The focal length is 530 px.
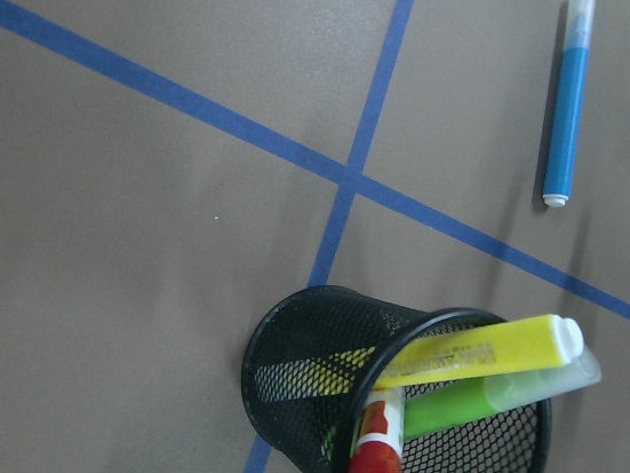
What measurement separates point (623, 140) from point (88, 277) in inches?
13.69

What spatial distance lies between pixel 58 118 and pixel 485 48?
0.742 feet

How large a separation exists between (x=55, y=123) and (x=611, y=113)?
13.28 inches

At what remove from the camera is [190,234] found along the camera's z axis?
0.23m

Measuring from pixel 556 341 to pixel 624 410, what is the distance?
0.28 m

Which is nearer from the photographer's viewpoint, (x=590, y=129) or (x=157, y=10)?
(x=157, y=10)

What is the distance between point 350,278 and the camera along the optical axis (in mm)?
265

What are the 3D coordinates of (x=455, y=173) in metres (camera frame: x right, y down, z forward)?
(0.078, -0.035, 0.293)

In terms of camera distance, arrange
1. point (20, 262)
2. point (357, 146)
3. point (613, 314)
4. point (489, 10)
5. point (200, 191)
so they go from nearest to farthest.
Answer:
point (20, 262) → point (200, 191) → point (357, 146) → point (489, 10) → point (613, 314)

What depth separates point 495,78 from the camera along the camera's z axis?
0.30 meters

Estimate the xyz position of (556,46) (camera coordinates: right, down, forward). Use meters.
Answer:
(0.150, -0.118, 0.327)

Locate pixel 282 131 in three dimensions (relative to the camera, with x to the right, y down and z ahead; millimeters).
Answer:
(-15, -49, 245)

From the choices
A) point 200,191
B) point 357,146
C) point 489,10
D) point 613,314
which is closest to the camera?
point 200,191

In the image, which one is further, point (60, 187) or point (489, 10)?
point (489, 10)

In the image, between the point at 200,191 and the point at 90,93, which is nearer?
the point at 90,93

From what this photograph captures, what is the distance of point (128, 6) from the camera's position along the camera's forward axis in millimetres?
212

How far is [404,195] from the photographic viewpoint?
278mm

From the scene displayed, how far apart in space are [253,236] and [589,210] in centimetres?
23.5

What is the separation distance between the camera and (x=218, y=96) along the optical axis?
9.07 inches

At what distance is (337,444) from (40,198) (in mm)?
140

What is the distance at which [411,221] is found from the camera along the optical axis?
281 mm

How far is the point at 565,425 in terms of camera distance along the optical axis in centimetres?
34.4

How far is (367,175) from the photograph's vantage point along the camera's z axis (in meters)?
0.27
